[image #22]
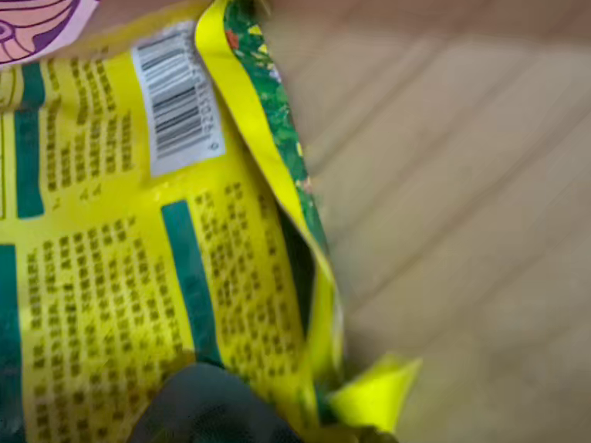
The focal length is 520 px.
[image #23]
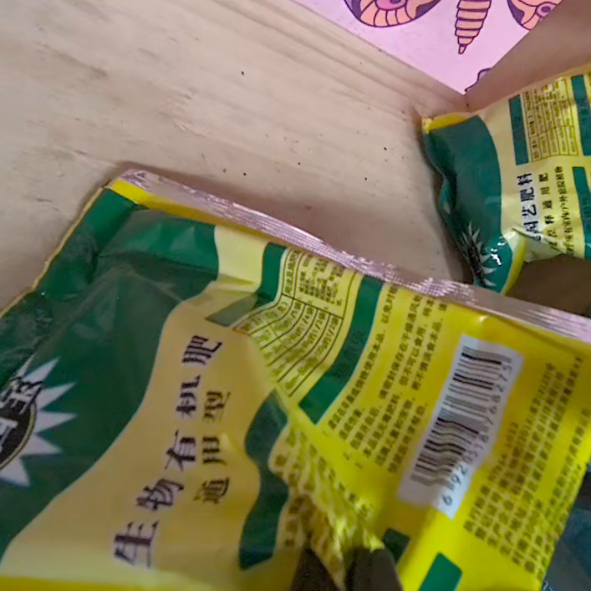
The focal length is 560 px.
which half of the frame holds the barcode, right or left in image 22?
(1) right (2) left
2
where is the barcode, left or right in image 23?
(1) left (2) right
2
